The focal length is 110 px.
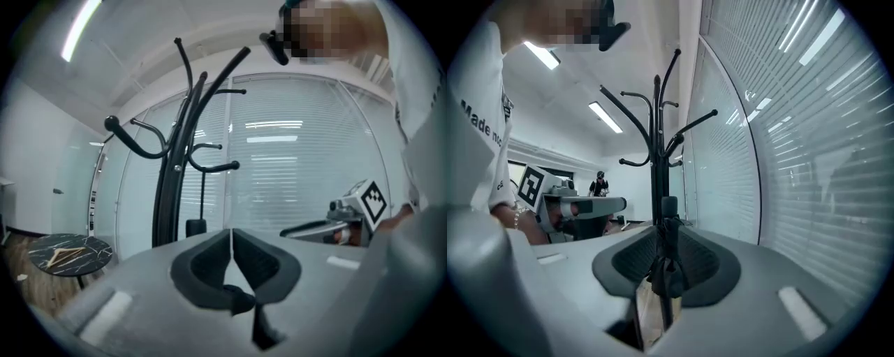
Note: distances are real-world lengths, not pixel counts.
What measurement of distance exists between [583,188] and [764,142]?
5077mm

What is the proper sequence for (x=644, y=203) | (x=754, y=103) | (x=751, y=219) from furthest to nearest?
1. (x=644, y=203)
2. (x=751, y=219)
3. (x=754, y=103)

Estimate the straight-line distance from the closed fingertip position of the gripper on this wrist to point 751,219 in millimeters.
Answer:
398

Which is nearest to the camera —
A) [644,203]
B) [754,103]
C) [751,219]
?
[754,103]

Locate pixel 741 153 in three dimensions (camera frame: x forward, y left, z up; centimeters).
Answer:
(37.8, -28.5, 9.7)

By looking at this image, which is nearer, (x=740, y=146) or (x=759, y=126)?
(x=759, y=126)

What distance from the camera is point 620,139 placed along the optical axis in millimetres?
3918

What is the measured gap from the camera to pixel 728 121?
0.434 m

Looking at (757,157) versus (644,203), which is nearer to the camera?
(757,157)

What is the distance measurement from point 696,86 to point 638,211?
4.083 meters

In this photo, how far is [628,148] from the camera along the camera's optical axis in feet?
12.877

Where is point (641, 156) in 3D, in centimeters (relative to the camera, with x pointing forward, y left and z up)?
(394.7, 114.4, 81.1)

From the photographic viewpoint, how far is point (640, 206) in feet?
12.782

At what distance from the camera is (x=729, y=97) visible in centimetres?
36.7

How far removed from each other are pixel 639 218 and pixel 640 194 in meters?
0.961

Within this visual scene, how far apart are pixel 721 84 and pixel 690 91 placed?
0.885m

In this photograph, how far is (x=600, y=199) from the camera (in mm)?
138

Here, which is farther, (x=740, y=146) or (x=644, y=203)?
(x=644, y=203)

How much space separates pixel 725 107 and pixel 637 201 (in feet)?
13.161

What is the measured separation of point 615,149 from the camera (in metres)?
3.894

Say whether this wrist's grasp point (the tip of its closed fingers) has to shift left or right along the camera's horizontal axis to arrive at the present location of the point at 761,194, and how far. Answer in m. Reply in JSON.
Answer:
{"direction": "right", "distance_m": 0.302}

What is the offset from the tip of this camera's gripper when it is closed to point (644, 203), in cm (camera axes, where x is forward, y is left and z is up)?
(380.0, 102.0, -93.6)

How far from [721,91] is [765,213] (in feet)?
1.902

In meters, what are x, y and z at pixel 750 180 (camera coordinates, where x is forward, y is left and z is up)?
(0.337, -0.293, -0.010)

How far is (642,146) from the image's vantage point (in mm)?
3971

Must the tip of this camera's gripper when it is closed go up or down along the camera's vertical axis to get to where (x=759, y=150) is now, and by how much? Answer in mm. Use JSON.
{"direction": "up", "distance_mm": 140}

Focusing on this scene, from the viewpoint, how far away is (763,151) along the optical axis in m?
0.256
